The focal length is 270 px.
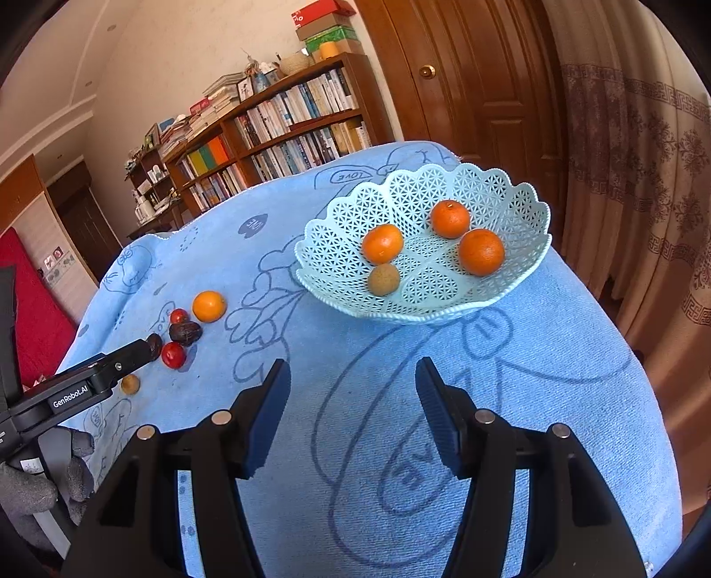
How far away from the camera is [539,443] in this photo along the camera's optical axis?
0.060m

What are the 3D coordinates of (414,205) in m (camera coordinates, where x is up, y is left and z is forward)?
(0.097, -0.068, 0.288)

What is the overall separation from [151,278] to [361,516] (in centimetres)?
59.1

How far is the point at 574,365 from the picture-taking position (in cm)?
12.6

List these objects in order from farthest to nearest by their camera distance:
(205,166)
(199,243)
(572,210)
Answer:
1. (205,166)
2. (572,210)
3. (199,243)

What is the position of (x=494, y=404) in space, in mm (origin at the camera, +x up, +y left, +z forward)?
(-64, -82, 134)

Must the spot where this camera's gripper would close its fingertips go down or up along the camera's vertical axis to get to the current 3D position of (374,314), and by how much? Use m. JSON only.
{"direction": "up", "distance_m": 0.025}

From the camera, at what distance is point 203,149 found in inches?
57.65

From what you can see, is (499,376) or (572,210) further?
(572,210)

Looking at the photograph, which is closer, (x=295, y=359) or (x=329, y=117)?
(x=295, y=359)

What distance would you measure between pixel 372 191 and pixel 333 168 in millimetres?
252

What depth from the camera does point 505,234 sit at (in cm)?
21.2

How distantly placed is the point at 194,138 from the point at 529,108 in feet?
6.049

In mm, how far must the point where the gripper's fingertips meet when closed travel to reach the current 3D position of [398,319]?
35

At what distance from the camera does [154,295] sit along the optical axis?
1.314ft

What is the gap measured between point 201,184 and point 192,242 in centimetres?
153.6

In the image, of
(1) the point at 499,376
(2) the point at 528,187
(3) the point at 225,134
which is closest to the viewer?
(1) the point at 499,376

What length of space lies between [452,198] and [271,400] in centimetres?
26.3

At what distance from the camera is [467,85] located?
86.1 cm

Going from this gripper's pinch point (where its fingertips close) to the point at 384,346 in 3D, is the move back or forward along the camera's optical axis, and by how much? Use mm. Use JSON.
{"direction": "forward", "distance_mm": 66}

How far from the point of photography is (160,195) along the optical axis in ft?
6.514

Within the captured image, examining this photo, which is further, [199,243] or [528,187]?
[199,243]

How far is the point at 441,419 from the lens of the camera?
0.264 ft

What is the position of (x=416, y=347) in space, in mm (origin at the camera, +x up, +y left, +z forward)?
(-38, -44, 185)

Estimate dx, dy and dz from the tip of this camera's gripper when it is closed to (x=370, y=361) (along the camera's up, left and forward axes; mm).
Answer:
(-12, -11, 60)

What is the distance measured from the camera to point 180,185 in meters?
1.686

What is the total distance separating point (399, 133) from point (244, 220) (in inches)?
40.39
